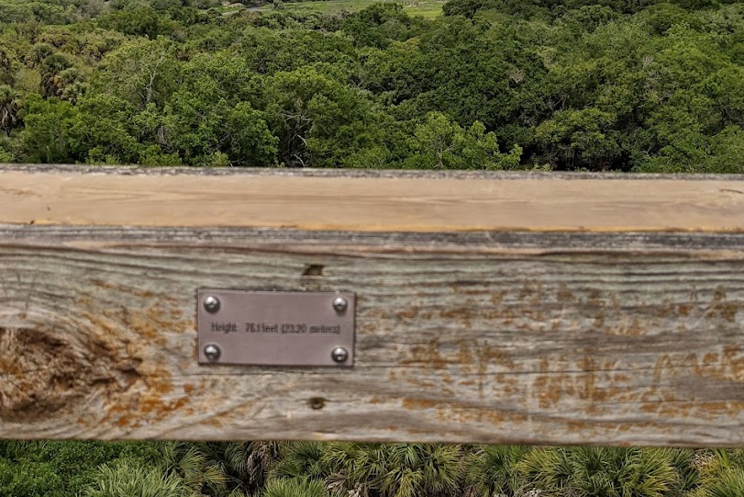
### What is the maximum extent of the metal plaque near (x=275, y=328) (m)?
0.103m

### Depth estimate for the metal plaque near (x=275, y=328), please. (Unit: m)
0.838m

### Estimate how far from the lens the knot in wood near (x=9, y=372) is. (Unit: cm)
85.9cm

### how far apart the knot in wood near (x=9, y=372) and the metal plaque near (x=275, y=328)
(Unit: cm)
18.4cm

